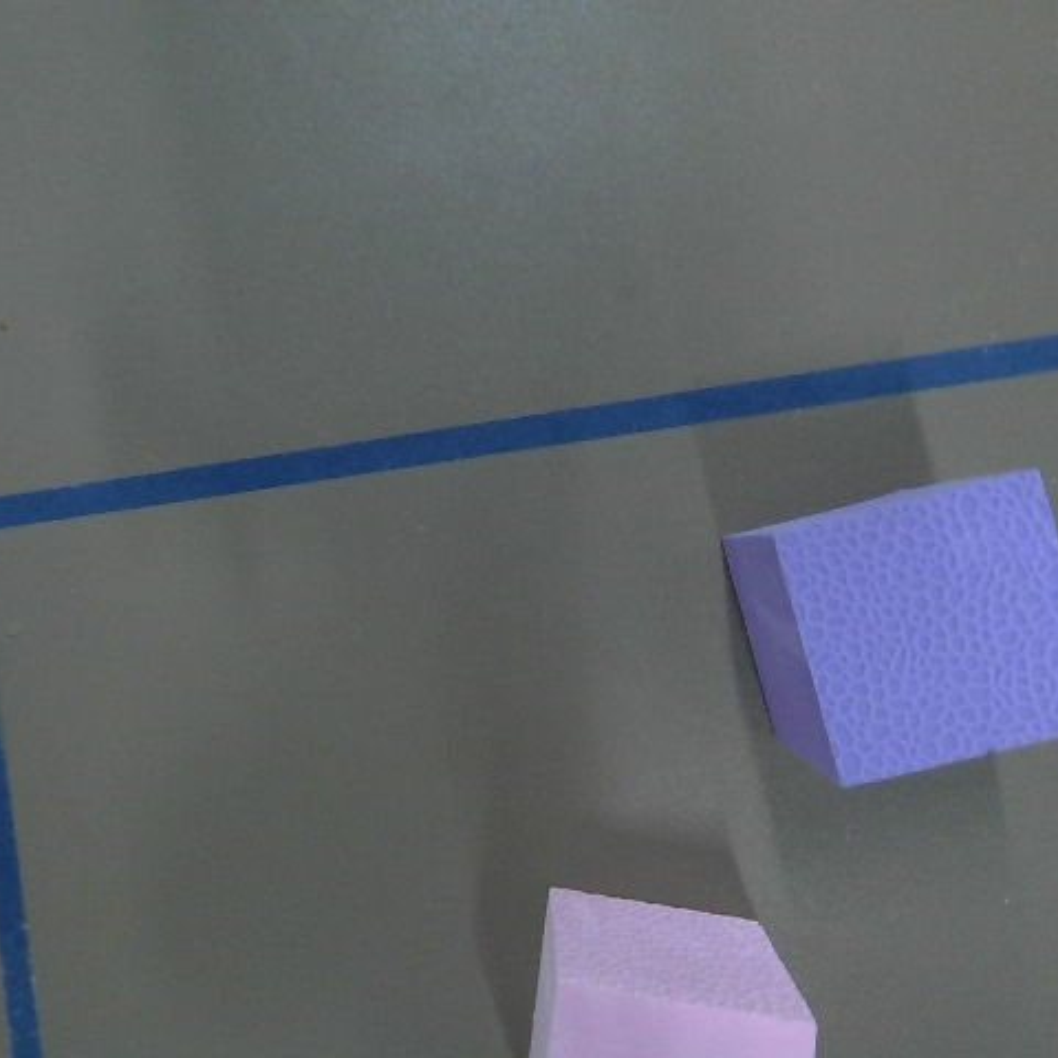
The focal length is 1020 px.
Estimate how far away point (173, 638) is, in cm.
30.7
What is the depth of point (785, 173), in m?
0.289
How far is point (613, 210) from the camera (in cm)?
29.4
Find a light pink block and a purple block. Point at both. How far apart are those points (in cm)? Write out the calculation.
Light pink block: at (664, 981), depth ~ 24.2 cm
Purple block: at (920, 627), depth ~ 22.9 cm
Difference in the image plane ~ 10.2 cm
Depth difference = 24.2 - 22.9 = 1.3 cm
Distance = sqrt(difference in the image plane**2 + depth difference**2) = sqrt(10.2**2 + 1.3**2) = 10.3 cm
